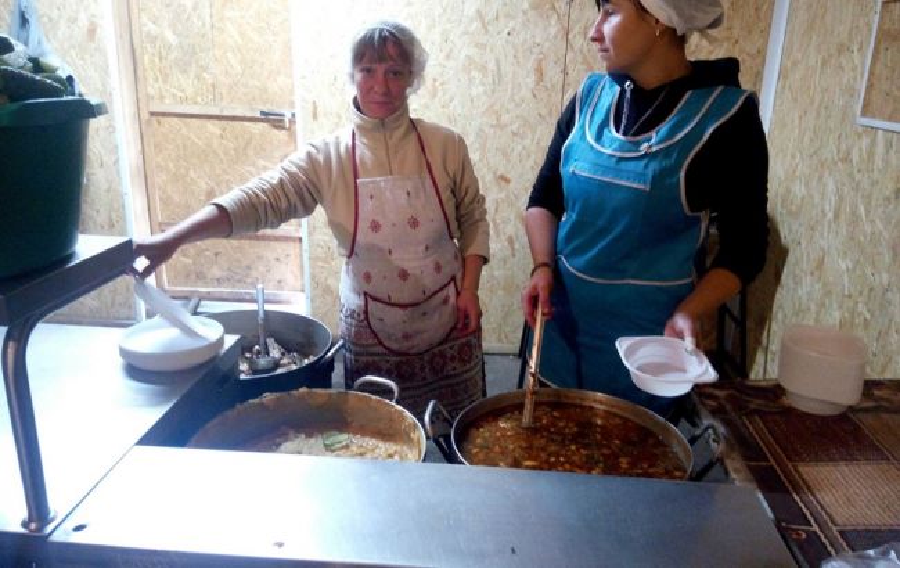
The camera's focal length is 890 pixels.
Q: From the pot of rice at x=320, y=424, how far is the white plastic bowl at x=663, y=365?
Options: 0.60 m | 1.69 m | 0.85 m | 1.20 m
A: 0.60 m
Q: Can you estimate how long the pot of stew at x=562, y=435 is?
Options: 0.45 m | 2.34 m | 1.35 m | 0.78 m
A: 0.45 m
Q: How far does the white plastic bowl at x=663, y=365 extend at its longest?
Options: 0.55 m | 0.18 m | 0.31 m | 0.10 m
A: 0.18 m
